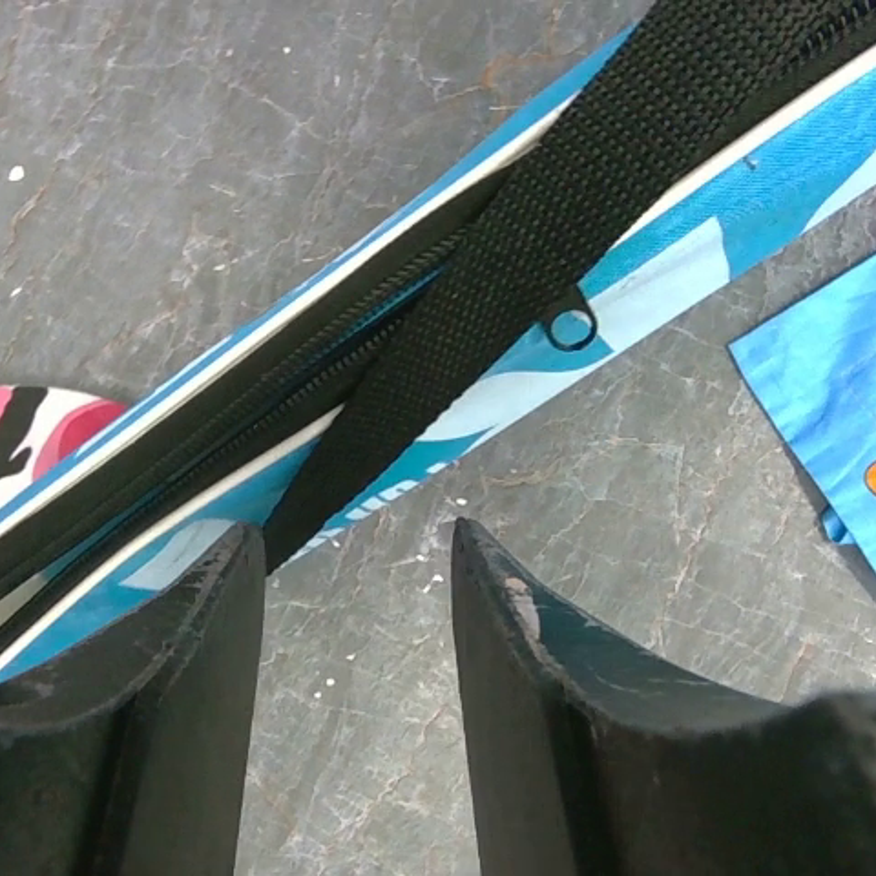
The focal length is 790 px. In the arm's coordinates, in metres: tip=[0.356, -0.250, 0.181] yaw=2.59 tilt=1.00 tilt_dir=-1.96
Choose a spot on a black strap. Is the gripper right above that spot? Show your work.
Black strap: pixel (721, 59)
Going straight down, the gripper lands at: (462, 528)
Error right in the image: about 0.062 m
Error up in the image: about 0.066 m
Image right, in the arm's axes = (cos(yaw), sin(yaw)) = (cos(2.59), sin(2.59)) = (-0.852, 0.524)
Image up, in the arm's axes = (-sin(yaw), cos(yaw)) = (-0.524, -0.852)
Move = error right * image right + error up * image up = 0.062 * (-0.852, 0.524) + 0.066 * (-0.524, -0.852) = (-0.087, -0.024) m
New position = tip + move = (0.356, -0.250) + (-0.087, -0.024) = (0.269, -0.274) m
Distance to move = sqrt((-0.087)^2 + (-0.024)^2) = 0.090 m
Lined up (within 0.02 m)? 0.090 >= 0.02, so no
